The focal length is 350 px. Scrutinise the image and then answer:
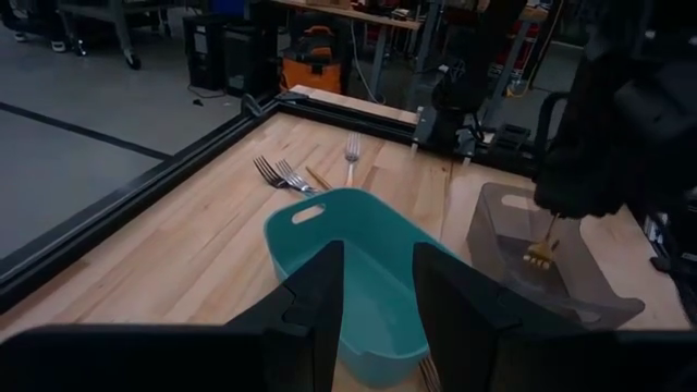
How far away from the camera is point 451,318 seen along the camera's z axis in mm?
77

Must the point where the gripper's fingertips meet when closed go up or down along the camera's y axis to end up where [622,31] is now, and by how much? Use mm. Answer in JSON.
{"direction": "up", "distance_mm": 140}

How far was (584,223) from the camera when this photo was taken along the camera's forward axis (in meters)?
0.591

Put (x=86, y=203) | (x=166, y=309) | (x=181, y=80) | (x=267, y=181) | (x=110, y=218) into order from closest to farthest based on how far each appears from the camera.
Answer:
(x=166, y=309) < (x=110, y=218) < (x=267, y=181) < (x=86, y=203) < (x=181, y=80)

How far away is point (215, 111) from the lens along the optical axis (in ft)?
8.851

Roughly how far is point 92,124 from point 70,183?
0.697 m

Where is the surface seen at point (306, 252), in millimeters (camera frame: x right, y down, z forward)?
(-56, 67, 446)

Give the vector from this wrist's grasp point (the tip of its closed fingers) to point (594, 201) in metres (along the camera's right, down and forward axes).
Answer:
(0.203, -0.017, 0.196)

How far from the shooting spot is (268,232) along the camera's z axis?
392 mm

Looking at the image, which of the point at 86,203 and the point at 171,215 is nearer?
the point at 171,215

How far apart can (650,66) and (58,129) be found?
2.880 meters

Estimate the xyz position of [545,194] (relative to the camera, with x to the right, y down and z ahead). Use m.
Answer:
(0.184, -0.005, 0.333)

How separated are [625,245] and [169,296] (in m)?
0.659

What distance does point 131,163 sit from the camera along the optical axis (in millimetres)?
2018

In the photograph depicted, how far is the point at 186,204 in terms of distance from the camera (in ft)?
1.617

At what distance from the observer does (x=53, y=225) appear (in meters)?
1.556

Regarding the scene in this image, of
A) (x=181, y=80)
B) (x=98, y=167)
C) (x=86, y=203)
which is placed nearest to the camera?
(x=86, y=203)

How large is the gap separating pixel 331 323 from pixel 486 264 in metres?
0.380

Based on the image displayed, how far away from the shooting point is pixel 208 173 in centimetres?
55.9

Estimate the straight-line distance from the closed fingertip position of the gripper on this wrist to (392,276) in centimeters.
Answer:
33.6

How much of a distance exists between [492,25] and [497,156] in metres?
0.252

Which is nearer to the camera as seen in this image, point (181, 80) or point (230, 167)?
point (230, 167)

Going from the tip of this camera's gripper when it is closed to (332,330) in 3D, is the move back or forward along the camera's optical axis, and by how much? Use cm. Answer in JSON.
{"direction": "back", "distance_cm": 2.8}

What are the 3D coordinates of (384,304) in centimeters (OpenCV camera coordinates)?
(3.9, 11.8, 39.8)

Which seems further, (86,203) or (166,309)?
(86,203)

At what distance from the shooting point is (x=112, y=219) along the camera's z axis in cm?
42.8

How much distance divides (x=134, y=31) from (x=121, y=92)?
5.441ft
